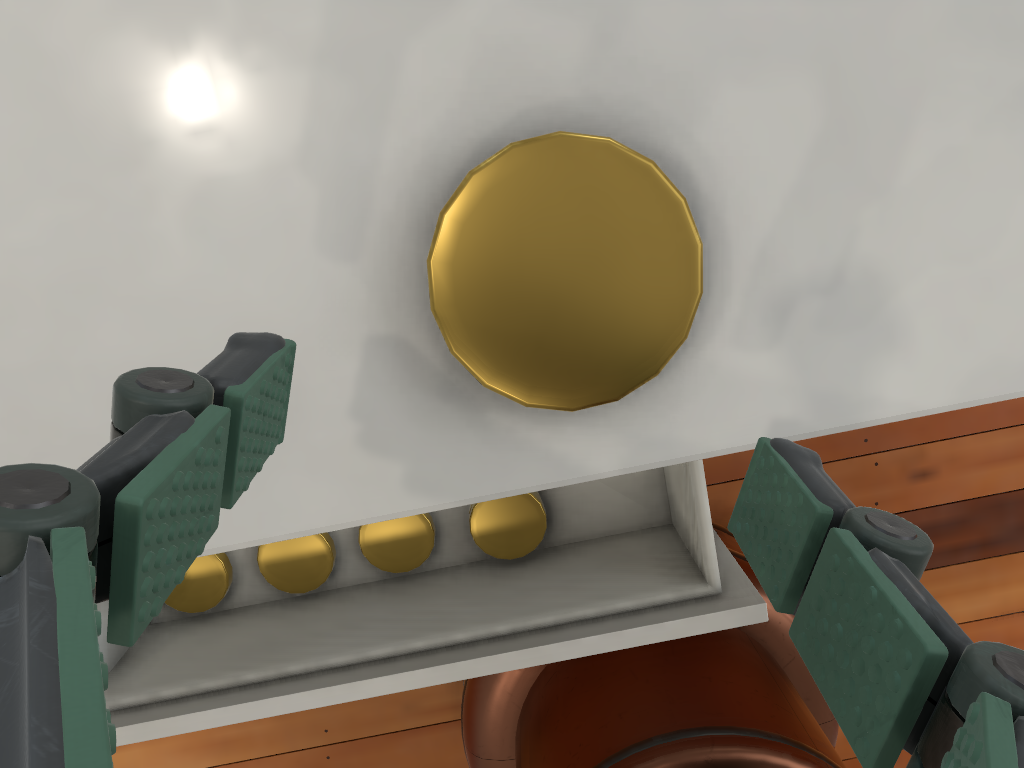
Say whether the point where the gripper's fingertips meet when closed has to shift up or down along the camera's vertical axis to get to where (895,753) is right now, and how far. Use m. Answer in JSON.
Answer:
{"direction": "down", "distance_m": 0.038}

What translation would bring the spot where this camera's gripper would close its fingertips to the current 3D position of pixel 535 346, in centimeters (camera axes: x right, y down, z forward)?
(0.4, -2.7, 4.4)

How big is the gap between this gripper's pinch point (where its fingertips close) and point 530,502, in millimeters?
592

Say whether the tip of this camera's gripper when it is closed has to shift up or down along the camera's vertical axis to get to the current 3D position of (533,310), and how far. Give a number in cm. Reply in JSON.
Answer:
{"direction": "up", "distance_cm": 3.6}

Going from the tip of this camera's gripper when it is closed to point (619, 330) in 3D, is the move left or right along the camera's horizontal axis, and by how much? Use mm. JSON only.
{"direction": "right", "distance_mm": 26}

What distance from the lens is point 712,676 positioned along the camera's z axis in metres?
0.88

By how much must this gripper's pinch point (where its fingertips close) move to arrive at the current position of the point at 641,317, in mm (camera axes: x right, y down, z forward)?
(32, -34, 44)

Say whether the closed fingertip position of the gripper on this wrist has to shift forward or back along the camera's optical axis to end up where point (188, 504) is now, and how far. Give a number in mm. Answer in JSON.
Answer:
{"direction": "back", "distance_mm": 48}

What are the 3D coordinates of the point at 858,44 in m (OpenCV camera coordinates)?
(0.092, -0.090, 0.214)

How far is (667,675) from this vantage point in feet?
2.89

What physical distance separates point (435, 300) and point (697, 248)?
0.07m

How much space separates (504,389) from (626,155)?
2.69 inches

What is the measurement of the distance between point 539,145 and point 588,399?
0.222ft

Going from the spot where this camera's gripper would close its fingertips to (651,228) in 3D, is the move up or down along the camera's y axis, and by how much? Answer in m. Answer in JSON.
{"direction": "up", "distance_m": 0.057}

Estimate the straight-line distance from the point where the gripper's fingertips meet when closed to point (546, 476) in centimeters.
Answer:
6.9

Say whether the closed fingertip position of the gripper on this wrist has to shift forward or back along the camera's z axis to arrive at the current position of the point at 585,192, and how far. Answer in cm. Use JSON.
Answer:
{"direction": "forward", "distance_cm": 3.6}

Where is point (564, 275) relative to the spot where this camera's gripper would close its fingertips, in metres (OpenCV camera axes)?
(0.011, -0.045, 0.041)

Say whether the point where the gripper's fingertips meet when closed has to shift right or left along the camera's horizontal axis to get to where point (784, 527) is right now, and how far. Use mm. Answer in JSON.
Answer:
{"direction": "right", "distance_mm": 53}

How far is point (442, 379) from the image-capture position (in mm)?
230

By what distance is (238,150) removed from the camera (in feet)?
0.70
